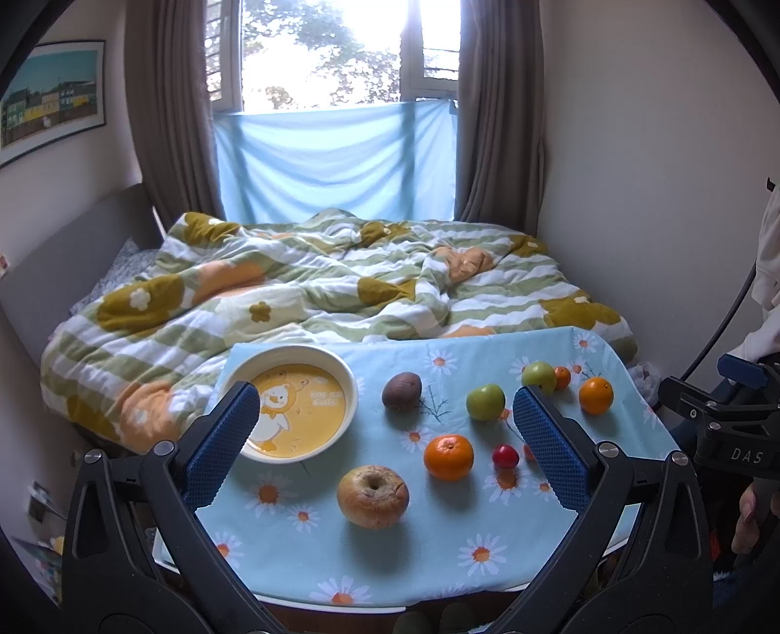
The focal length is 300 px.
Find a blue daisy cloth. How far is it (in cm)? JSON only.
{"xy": [483, 531], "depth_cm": 24.1}
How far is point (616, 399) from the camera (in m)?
0.362
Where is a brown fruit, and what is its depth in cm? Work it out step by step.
Location: (402, 392)
Edge pixels: (382, 392), (420, 392)
Span in pixels = 420 - 382 = 38 px
Physical span ≈ 5.0 cm
Depth = focal length × physical span / span in pixels = 300 × 5.0 / 38 = 39.5 cm
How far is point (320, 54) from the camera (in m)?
1.123
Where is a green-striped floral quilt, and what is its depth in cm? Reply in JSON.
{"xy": [472, 287], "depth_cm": 96.4}
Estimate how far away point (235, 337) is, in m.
0.746
